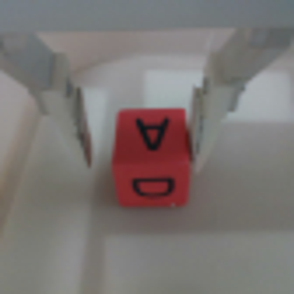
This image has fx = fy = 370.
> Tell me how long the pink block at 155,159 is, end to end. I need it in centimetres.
4.7 centimetres
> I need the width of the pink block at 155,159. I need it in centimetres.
3.3 centimetres
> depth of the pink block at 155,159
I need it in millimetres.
166 millimetres
